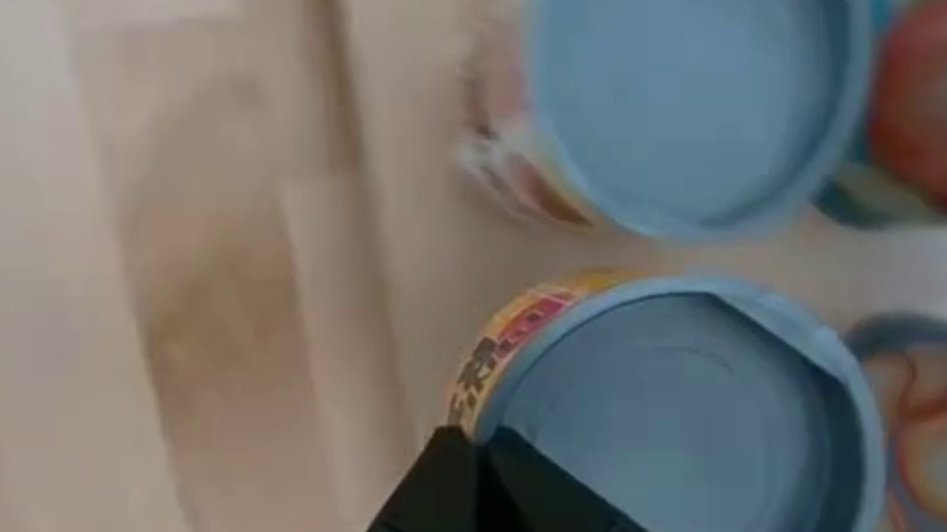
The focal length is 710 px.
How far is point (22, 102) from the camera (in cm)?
18.8
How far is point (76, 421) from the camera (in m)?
0.203
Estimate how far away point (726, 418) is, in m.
0.116
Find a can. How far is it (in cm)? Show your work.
Location: (676, 384)
Opposite edges: (513, 303), (878, 506)
Apparent span = sqrt((878 - 513)^2 + (506 - 303)^2) = 418 px
Real span: about 6.7 cm
Depth = focal length * real span / apparent span = 710 * 6.7 / 418 = 11.4 cm
